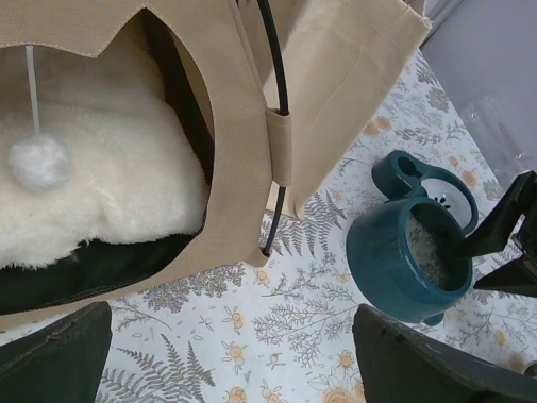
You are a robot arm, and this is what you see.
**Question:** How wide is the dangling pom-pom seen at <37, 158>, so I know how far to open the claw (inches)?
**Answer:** 1.4 inches

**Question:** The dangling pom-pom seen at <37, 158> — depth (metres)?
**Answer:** 0.279 metres

